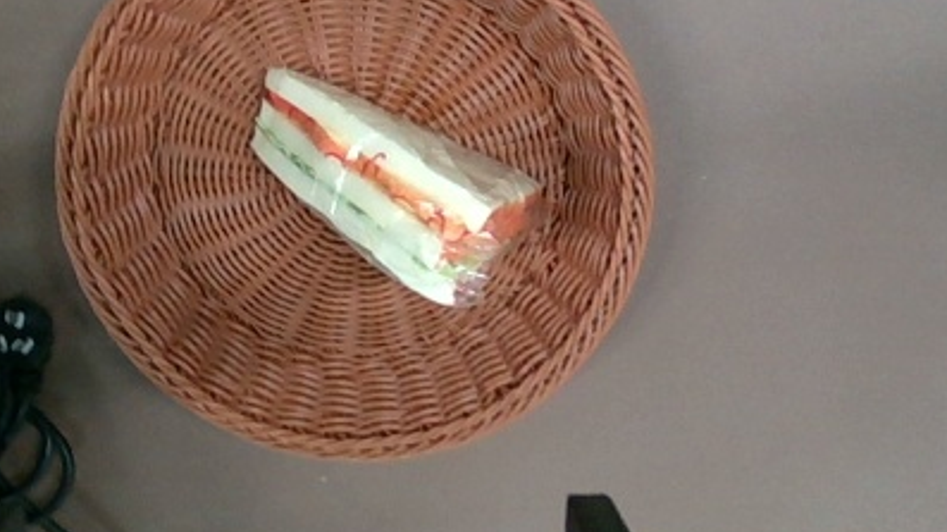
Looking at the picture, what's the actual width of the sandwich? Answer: 0.066 m
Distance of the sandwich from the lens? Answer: 0.404 m
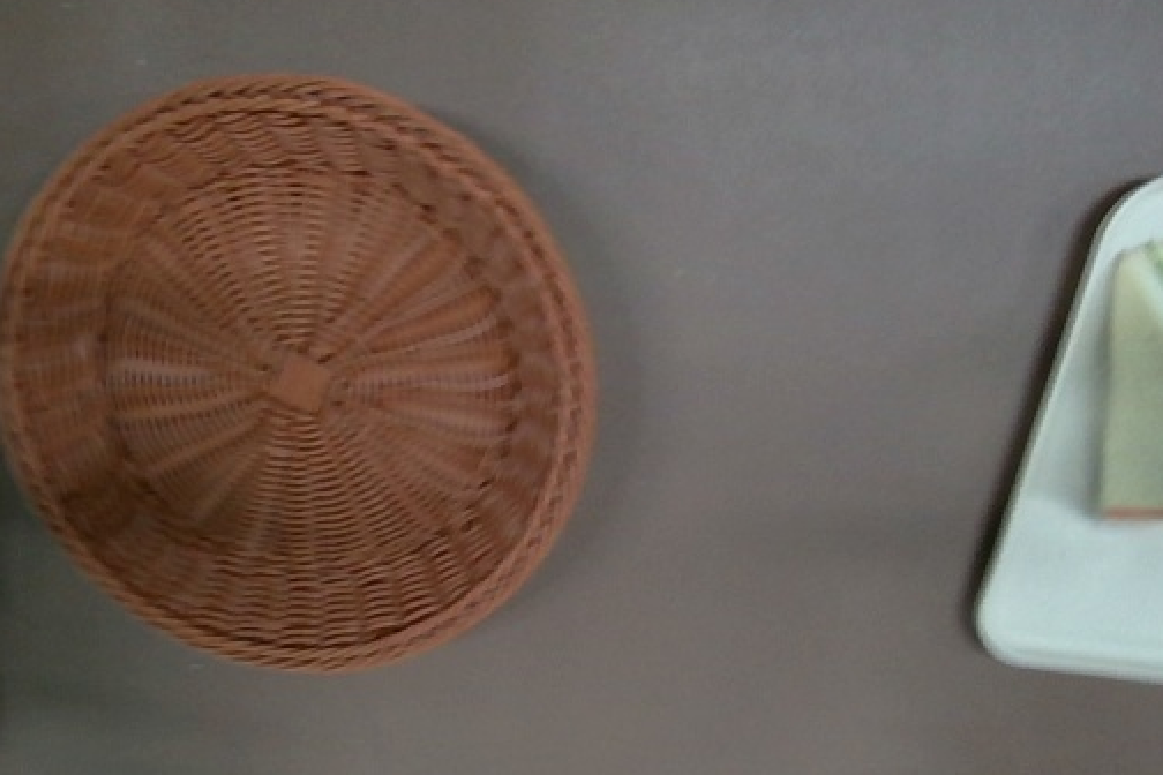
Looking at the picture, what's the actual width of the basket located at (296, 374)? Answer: 0.281 m
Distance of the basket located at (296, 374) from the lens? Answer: 0.467 m
